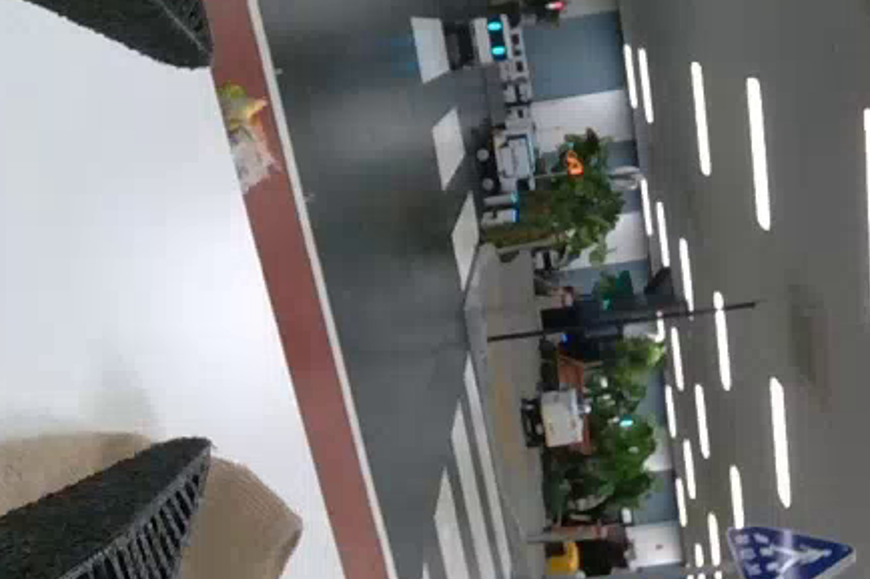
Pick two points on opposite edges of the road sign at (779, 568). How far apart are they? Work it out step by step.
Actual span: about 43.1 cm
Opposite edges: (740, 568), (846, 568)
Apparent span = 846 - 740 = 106 px
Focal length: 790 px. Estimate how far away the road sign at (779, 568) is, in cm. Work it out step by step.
Depth = focal length * actual span / apparent span = 790 * 43.1 / 106 = 321.2 cm
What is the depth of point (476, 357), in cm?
696.7
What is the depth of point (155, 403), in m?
0.43
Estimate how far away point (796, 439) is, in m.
6.66
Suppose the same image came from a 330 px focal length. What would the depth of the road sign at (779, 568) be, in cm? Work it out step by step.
Depth = focal length * actual span / apparent span = 330 * 43.1 / 106 = 134.2 cm
